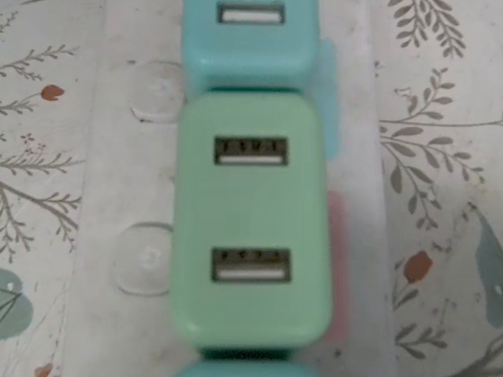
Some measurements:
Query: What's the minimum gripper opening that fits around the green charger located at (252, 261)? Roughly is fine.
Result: around 1in
